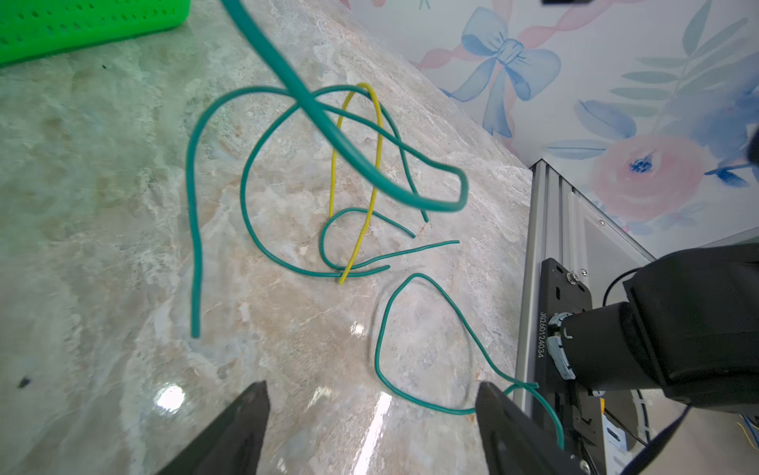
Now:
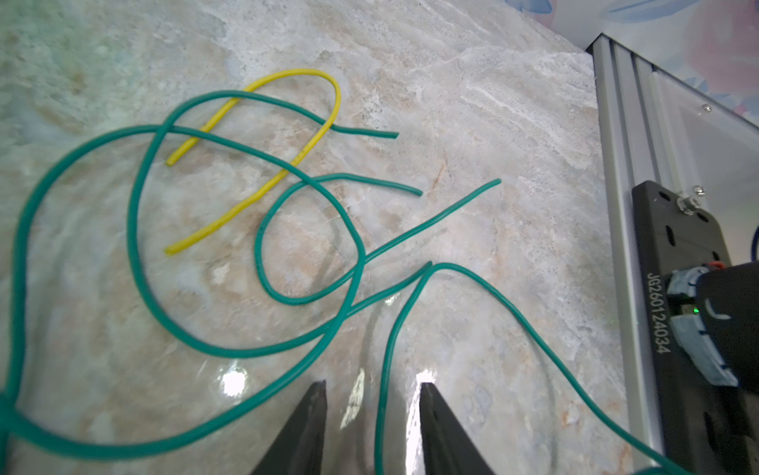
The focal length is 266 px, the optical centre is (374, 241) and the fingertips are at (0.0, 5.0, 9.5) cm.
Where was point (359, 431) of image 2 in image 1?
[366, 348]
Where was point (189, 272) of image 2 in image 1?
[288, 245]
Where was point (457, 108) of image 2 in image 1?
[441, 188]
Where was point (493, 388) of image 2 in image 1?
[439, 348]
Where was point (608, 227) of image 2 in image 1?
[522, 280]
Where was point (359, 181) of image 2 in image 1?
[379, 218]
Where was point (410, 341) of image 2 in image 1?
[397, 311]
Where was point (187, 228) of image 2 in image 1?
[288, 222]
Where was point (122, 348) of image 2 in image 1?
[254, 274]
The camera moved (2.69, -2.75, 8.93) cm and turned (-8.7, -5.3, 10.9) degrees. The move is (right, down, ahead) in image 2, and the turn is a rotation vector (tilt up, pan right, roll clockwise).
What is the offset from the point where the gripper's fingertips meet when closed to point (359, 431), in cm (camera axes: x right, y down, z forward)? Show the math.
Match in image 1: (366, 348)
Lens distortion: small
Corrected for the turn = (366, 348) rotated by (8.7, 5.3, -10.9) degrees = (406, 301)
Parallax in y = 301 - 431 = -130 px
Pixels from centre = 301 - 241 = 60 px
Depth = (focal length * move down - pixels from centre * move ahead) / parallax = (266 * (-2.75) - 60 * 8.93) / (-130) = (-731.5 - 535.8) / (-130) = -1267.3 / (-130) = 9.7 cm
Right of the camera: about -0.5 cm
Down from the camera: about 6.5 cm
Offset = (right, down, depth) - fingertips = (-0.5, 6.5, 9.7) - (0.0, 5.0, 9.5) = (-0.5, 1.5, 0.2) cm
Between the fingers? maybe
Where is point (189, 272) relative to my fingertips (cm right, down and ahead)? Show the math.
Match in image 1: (288, 245)
Lens distortion: small
Corrected for the turn = (288, 245) rotated by (8.7, 5.3, -10.9) degrees = (312, 219)
Parallax in x = 312 - 189 = 123 px
Pixels from centre = 312 - 374 = -62 px
Depth = (focal length * move right - pixels from centre * move ahead) / parallax = (266 * 2.69 - (-62) * 8.93) / 123 = (715.54 - (-553.66)) / 123 = 1269.2 / 123 = 10.3 cm
Right of the camera = (x - centre x) * depth / focal length = (189 - 374) * 10.3 / 266 = -7.2 cm
Down from the camera = (y - centre y) * depth / focal length = (272 - 241) * 10.3 / 266 = 1.2 cm
Offset = (right, down, depth) - fingertips = (-7.2, 1.2, 10.3) - (0.0, 5.0, 9.5) = (-7.2, -3.8, 0.8) cm
Between the fingers? no
